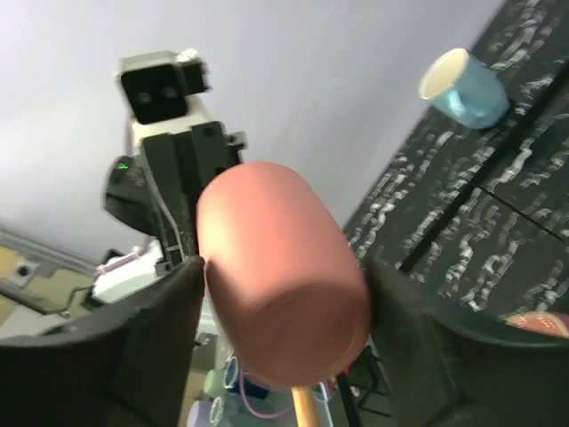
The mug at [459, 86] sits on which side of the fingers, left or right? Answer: I'm going with right.
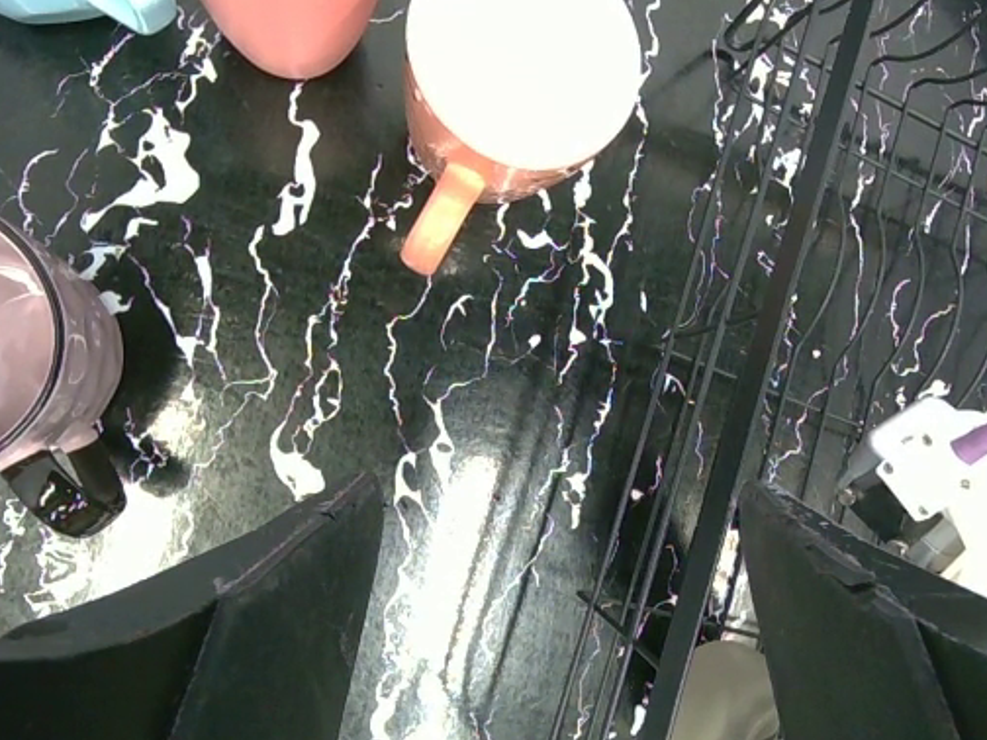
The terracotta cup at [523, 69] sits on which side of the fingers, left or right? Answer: I'm going with left.
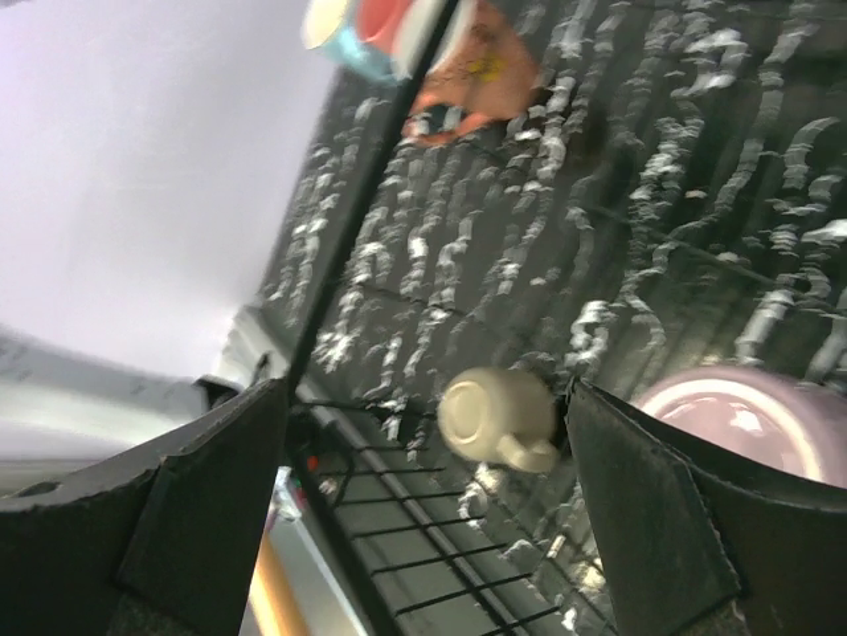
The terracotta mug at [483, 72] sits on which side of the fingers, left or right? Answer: I'm going with right.
